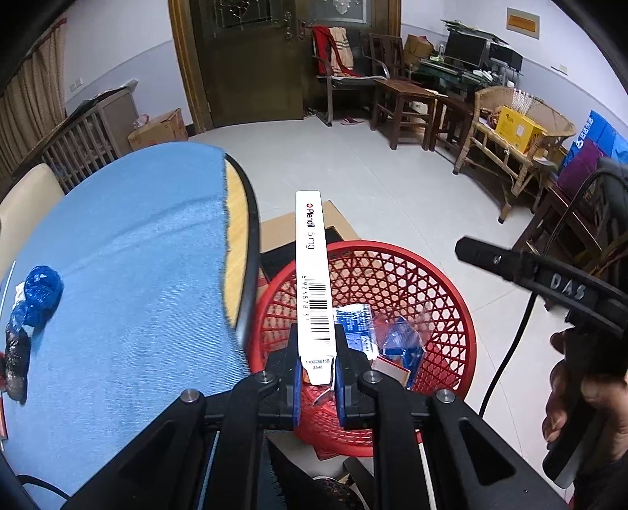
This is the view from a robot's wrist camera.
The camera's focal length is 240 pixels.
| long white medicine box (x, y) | column 314, row 275 |
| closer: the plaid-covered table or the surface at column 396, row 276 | no plaid-covered table visible |
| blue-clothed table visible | yes |
